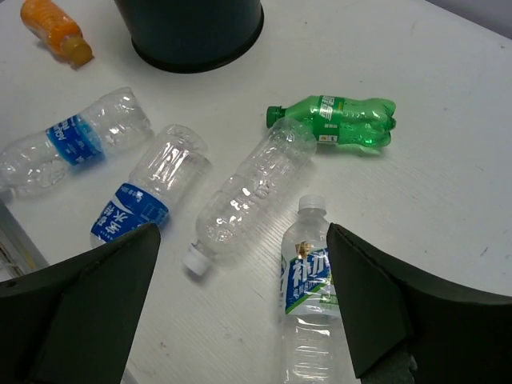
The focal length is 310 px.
Would denying that the white cap at (196,262) is to the right of the green bottle at (338,120) be a mistake?

no

Is the strip of image to the left of the green bottle at (338,120) narrower than the strip to its right?

no

